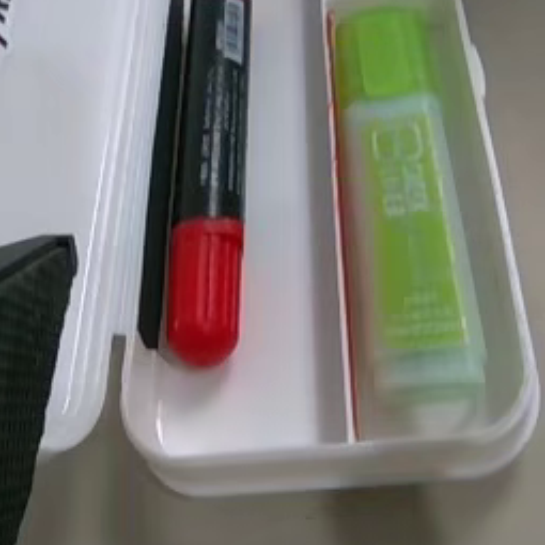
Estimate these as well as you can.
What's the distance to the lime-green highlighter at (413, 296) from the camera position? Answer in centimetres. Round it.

I'd estimate 17 cm.

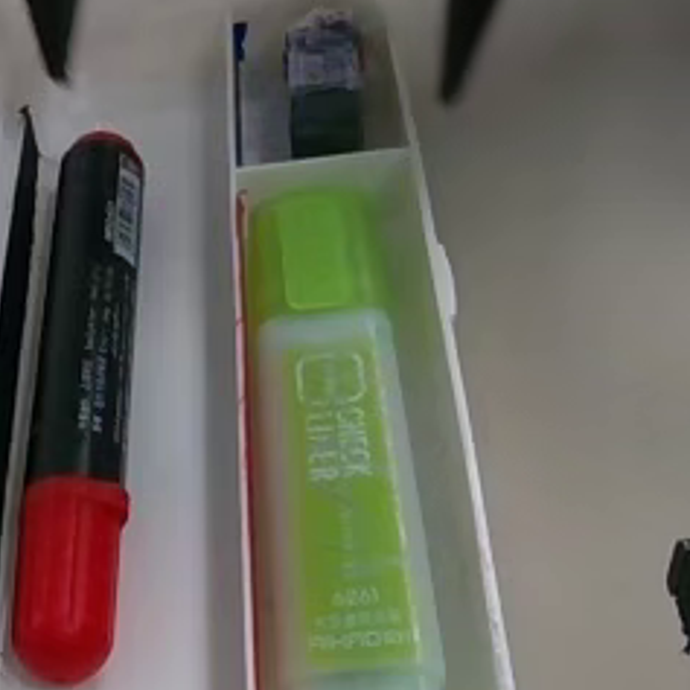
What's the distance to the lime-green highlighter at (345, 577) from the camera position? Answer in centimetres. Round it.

I'd estimate 17 cm.

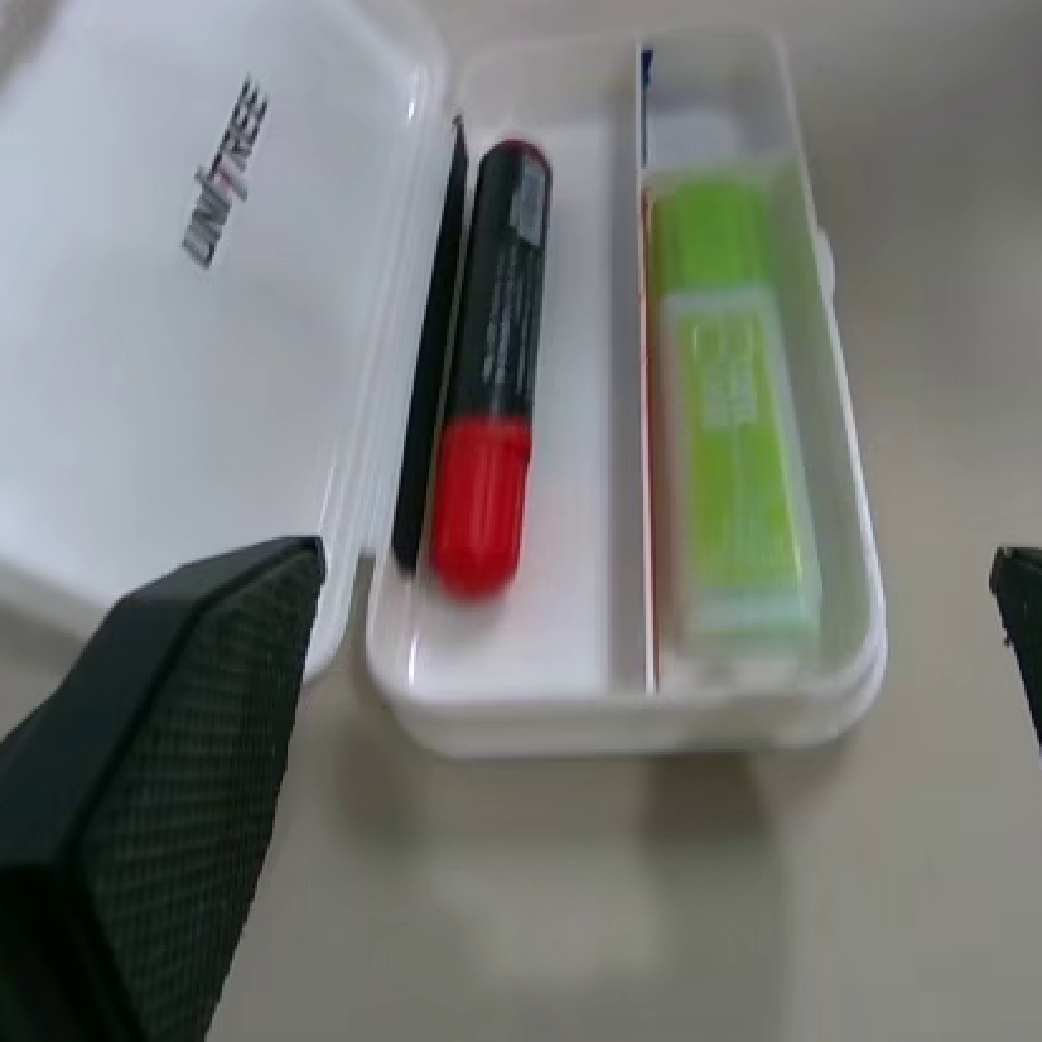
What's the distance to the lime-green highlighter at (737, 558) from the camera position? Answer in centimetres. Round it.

I'd estimate 16 cm.

